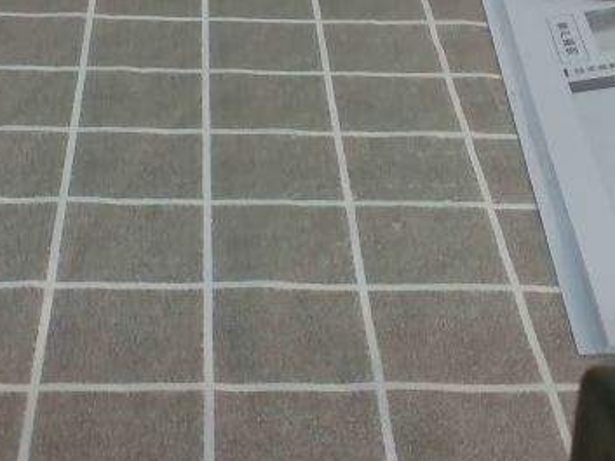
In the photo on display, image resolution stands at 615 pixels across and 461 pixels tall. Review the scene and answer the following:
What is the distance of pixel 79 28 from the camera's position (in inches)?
18.03

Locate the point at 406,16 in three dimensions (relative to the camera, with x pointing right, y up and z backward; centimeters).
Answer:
(4.6, 10.0, -48.8)

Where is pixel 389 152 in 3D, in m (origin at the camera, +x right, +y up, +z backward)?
(0.032, 0.031, -0.410)

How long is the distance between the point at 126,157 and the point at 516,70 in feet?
0.58

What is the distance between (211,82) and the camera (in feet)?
1.43

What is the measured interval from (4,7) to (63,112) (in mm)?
85

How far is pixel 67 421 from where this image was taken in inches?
11.94

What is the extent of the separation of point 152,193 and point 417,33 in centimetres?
16.3

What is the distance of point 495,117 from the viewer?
0.43 metres

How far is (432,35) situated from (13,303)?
0.24 m

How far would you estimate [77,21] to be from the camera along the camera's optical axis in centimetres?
46.1

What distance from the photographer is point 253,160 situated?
0.40m

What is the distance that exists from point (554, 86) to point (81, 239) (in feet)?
0.70

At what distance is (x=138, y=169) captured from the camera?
390 millimetres

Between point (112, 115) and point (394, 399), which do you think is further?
point (112, 115)

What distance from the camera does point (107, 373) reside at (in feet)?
1.04

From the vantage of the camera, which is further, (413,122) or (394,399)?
(413,122)

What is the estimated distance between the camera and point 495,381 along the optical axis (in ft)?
1.08

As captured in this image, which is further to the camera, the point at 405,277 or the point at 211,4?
the point at 211,4

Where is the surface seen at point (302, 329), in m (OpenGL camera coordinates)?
(-0.002, -0.032, -0.338)

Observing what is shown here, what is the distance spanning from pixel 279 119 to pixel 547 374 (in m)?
0.15
